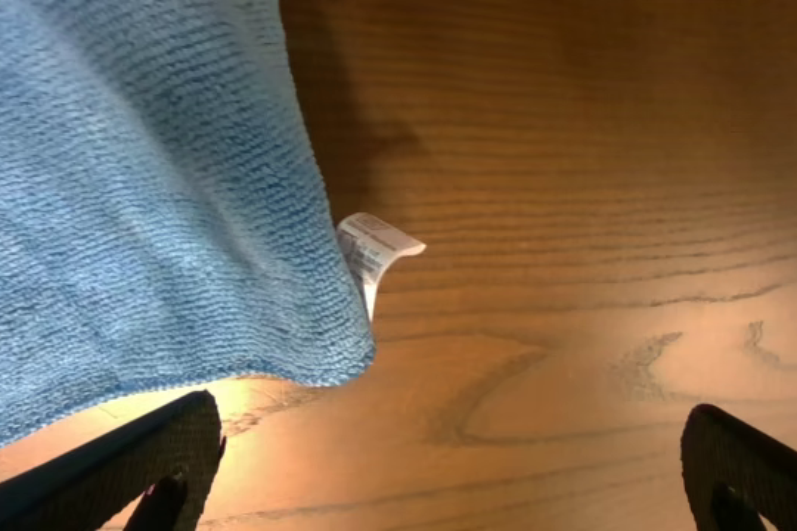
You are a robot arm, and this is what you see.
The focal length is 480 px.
Compared with the jaws, the small white tag seen at (375, 244) is off to the left.
The sideways and vertical offset from the gripper's axis to the blue cloth seen at (166, 280) is 84 millimeters left and 8 millimeters up.
The vertical component of the small white tag seen at (375, 244)'s offset from the gripper axis, in the wrist image, is 19 millimeters up.
To be level with the blue cloth seen at (166, 280), the gripper must still advance 53 millimeters.
In this image, the depth of the small white tag seen at (375, 244) is roughly 138 millimeters.
